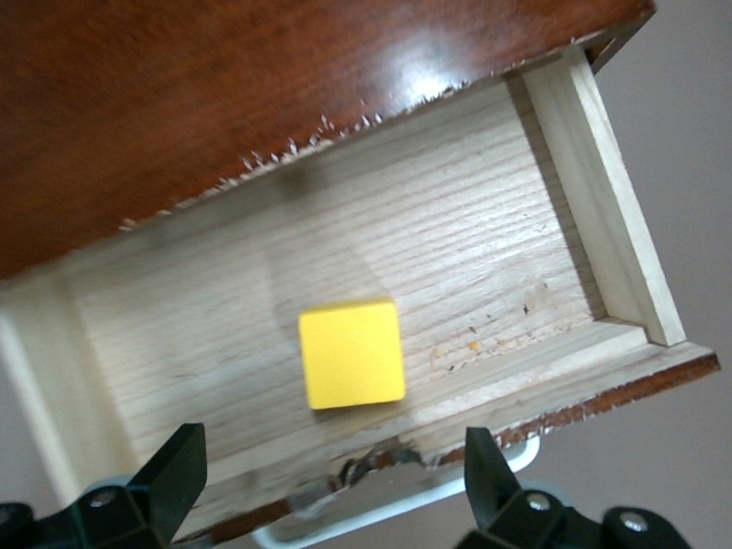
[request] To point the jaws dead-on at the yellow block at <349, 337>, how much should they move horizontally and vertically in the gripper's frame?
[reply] right 2 mm, then up 23 mm
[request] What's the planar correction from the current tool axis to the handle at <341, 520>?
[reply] left 3 mm, then down 81 mm
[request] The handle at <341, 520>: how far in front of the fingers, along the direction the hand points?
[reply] about 65 mm
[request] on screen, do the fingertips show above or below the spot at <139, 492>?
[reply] above
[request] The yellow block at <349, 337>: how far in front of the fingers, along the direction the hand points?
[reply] about 56 mm
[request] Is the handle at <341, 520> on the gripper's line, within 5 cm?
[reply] no
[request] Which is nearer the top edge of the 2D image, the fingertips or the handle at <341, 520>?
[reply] the fingertips
